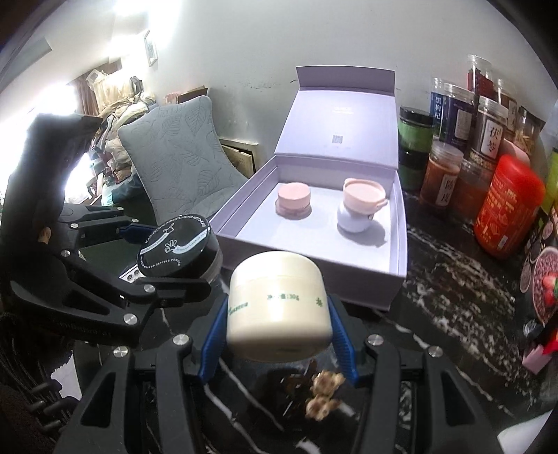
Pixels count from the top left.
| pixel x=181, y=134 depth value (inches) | 30.1 |
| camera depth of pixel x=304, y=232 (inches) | 11.9 |
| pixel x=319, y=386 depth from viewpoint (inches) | 5.1 |
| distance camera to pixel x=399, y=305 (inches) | 8.2 |
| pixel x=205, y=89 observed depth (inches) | 35.2 |
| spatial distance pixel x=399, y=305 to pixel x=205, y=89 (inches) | 48.9 |
